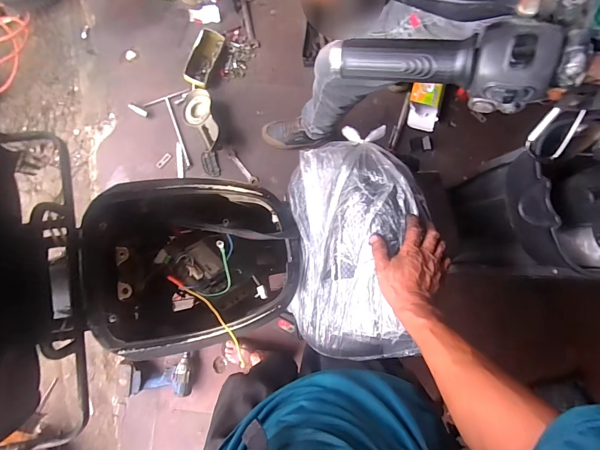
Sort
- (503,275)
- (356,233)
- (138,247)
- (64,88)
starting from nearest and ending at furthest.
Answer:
(356,233), (138,247), (503,275), (64,88)

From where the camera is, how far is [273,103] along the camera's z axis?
1.31m

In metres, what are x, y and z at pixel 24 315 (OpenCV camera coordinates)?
(-0.456, 0.150, 0.574)

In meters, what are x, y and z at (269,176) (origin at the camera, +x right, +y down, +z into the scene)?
(-0.115, -0.184, 1.304)

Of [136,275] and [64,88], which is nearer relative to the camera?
[136,275]

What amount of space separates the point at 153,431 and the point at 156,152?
103.4cm

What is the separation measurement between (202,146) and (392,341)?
1.04 meters

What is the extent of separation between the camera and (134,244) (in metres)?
0.61

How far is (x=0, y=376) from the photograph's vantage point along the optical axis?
0.50 m

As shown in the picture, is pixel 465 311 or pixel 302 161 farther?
pixel 465 311

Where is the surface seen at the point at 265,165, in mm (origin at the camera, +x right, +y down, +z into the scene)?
(-129, -222, 1302)

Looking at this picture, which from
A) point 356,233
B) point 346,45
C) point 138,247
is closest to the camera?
point 346,45

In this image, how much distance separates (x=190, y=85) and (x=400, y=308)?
1.19 m

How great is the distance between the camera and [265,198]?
0.61 metres

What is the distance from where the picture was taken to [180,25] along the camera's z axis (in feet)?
4.34

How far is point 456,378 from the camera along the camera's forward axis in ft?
1.20

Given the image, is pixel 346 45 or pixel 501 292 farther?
pixel 501 292

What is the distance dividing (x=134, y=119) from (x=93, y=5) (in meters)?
0.51

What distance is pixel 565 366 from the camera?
46.81 inches

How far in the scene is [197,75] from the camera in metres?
1.29

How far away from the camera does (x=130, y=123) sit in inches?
52.27

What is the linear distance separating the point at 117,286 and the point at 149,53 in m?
1.14

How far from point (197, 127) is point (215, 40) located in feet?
1.10
